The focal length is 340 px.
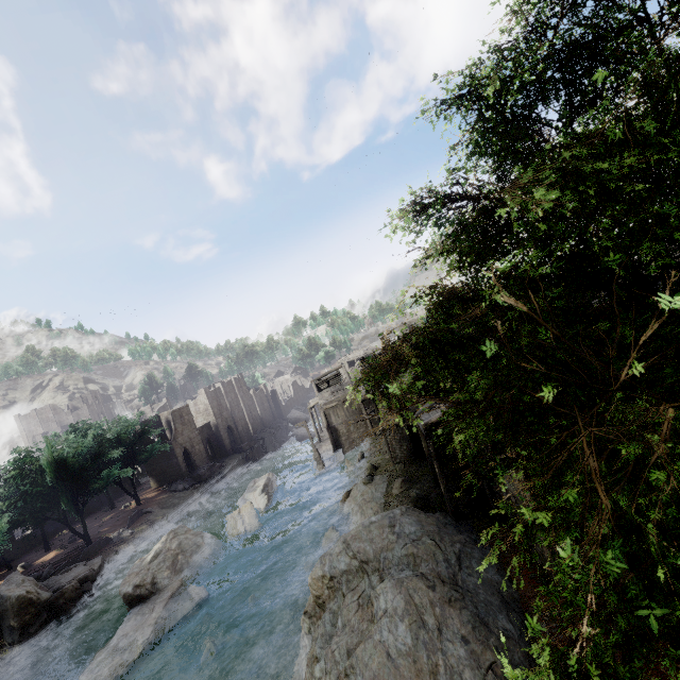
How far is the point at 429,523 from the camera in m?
15.6

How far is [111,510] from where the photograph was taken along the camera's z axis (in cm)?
4544

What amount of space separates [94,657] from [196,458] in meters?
34.9

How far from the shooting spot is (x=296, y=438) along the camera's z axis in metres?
62.1

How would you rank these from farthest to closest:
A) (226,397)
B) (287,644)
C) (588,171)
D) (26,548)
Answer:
(226,397)
(26,548)
(287,644)
(588,171)

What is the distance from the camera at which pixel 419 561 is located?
1311cm

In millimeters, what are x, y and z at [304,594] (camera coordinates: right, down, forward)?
(-2004, 14326, 19141)

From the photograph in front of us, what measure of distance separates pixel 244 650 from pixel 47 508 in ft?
92.0

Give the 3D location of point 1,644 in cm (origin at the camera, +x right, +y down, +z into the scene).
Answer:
(-2261, 2034, 2272)

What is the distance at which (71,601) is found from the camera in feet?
82.8

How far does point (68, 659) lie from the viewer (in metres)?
20.8

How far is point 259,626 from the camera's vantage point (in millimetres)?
18312

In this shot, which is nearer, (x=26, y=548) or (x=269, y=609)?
(x=269, y=609)

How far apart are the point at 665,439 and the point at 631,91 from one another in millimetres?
3498

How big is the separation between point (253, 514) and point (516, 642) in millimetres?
26749

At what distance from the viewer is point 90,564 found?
30.4 m

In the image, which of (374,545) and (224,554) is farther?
(224,554)

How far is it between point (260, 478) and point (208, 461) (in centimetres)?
1929

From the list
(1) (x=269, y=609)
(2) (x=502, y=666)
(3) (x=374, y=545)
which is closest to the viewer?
(2) (x=502, y=666)

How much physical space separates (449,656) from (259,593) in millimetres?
15947

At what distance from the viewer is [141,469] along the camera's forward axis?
6494 cm

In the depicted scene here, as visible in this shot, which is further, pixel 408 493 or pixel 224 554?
pixel 224 554

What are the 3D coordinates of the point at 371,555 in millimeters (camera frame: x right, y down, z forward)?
(1330, 9126, 14422)
